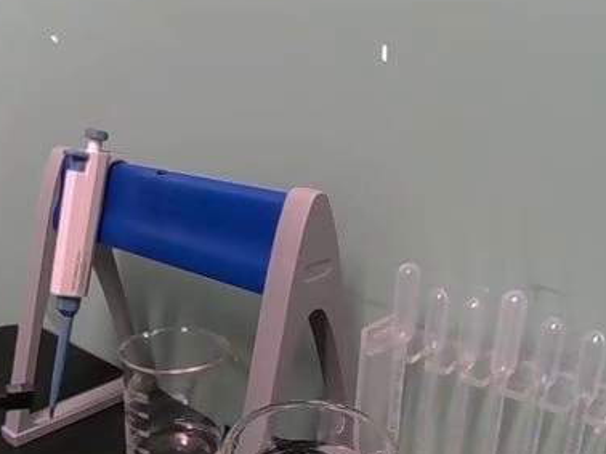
Need depth of the point at (x=331, y=114) from the camera. Answer: Roughly 489 mm.
how far the point at (x=331, y=114) from the point at (x=153, y=408) Answer: Roughly 273 mm.
Range to the point at (x=189, y=108)? Answer: Roughly 589 mm.
Need the closer of the point at (x=374, y=220) and the point at (x=188, y=127) to the camera. Answer: The point at (x=374, y=220).
depth from camera for the point at (x=189, y=109) Answer: Roughly 589 mm.
At what distance from the camera does the point at (x=454, y=217) appear? Answer: Roughly 438 mm.
What's the distance between the point at (x=189, y=108) and the point at (x=188, y=127)? Answer: Roughly 18 mm.
How far is the point at (x=153, y=408) from me, looking through this camera? Answer: Roughly 500 mm.
